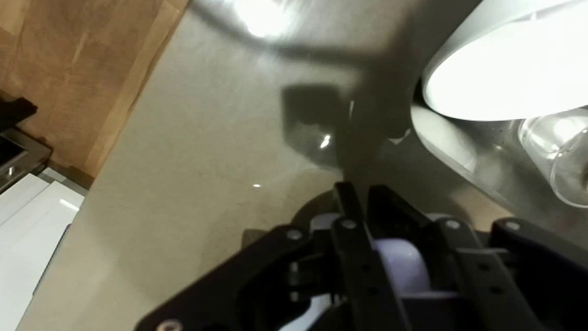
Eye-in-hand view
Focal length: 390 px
Comparing the surface at (148, 253) and the surface at (450, 243), the smaller distance from the camera belongs to the surface at (450, 243).
In camera coordinates, the surface at (169, 220) has a depth of 21.6 centimetres.
The surface at (114, 258) appears at a camera distance of 23.3 centimetres.
The depth at the surface at (117, 255) is 23.2 centimetres.
